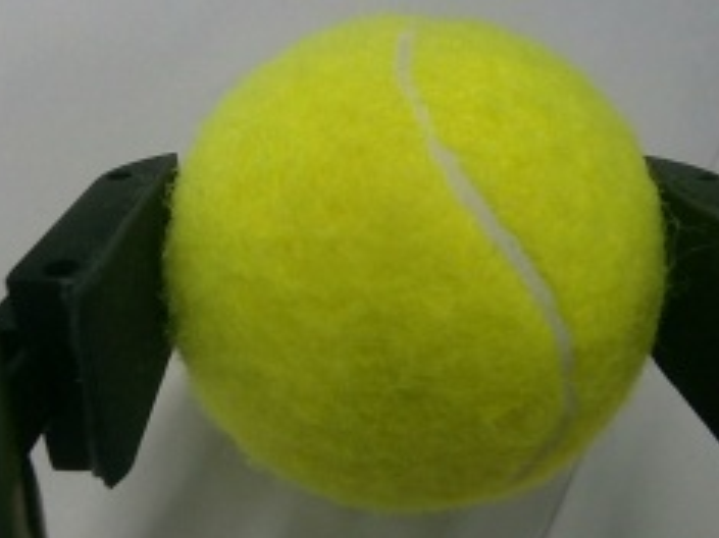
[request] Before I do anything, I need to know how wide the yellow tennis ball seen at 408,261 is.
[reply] roughly 6.7 cm
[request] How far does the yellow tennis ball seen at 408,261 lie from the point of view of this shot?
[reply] The camera is 7.5 cm from the yellow tennis ball seen at 408,261.
